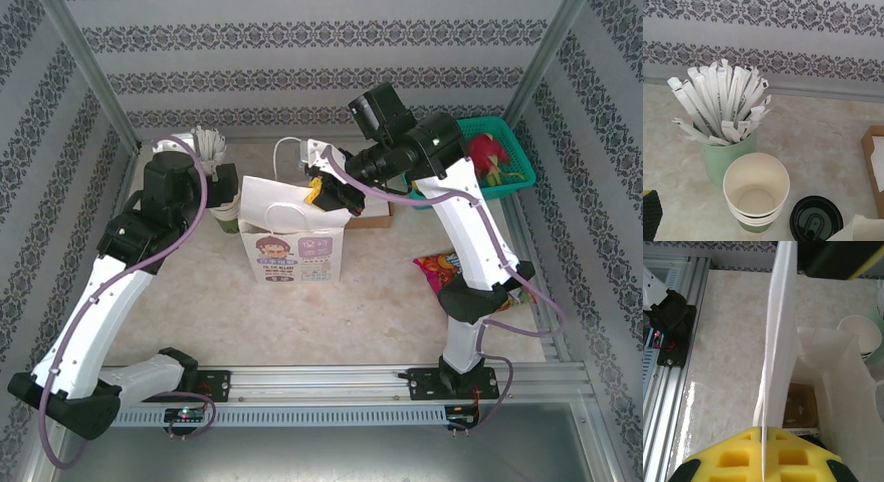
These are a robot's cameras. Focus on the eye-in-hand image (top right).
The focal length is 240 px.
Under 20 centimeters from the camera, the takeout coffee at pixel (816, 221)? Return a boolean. false
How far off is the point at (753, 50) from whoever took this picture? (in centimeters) 58.4 centimeters
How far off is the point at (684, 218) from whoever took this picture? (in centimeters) 43.7 centimeters
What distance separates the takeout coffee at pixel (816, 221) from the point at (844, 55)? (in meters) 0.388 meters
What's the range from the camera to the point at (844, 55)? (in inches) 22.6 inches
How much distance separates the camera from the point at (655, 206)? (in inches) 3.7 inches
